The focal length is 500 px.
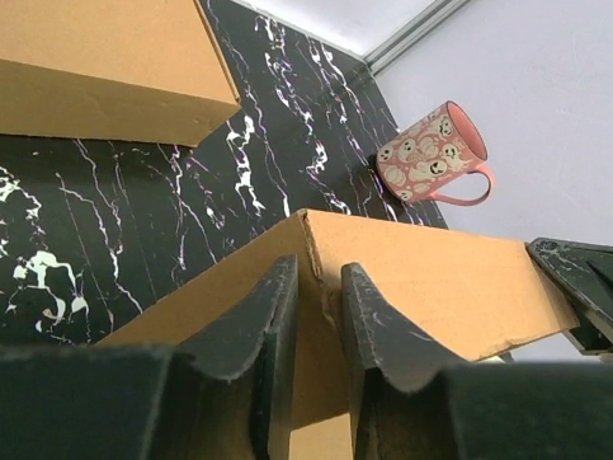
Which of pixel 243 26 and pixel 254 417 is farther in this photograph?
pixel 243 26

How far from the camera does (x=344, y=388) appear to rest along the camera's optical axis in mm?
132

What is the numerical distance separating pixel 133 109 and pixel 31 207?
3.48 inches

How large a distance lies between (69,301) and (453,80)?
26.96 inches

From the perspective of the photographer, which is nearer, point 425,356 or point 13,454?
point 13,454

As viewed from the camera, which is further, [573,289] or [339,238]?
[573,289]

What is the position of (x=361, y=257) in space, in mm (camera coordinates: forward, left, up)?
(166, -18, -9)

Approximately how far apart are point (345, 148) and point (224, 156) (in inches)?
8.59

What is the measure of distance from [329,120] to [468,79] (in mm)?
297

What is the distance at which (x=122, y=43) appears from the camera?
0.311 m

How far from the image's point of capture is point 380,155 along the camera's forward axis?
0.639 m

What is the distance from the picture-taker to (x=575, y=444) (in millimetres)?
30

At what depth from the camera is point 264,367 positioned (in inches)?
3.30

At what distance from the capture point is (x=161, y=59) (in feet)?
1.091

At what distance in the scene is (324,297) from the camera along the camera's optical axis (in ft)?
0.466

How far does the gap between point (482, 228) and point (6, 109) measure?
0.657 metres

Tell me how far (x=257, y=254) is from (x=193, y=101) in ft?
0.697

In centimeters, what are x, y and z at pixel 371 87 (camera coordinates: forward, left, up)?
(77.1, -10.3, 22.6)

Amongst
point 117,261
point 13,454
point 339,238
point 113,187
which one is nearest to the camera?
point 13,454

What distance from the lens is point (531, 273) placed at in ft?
0.960

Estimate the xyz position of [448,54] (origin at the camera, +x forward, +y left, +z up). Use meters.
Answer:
(0.785, -0.232, 0.287)

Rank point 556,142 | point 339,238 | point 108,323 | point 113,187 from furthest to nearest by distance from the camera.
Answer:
point 556,142 → point 113,187 → point 108,323 → point 339,238

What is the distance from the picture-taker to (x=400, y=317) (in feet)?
0.325
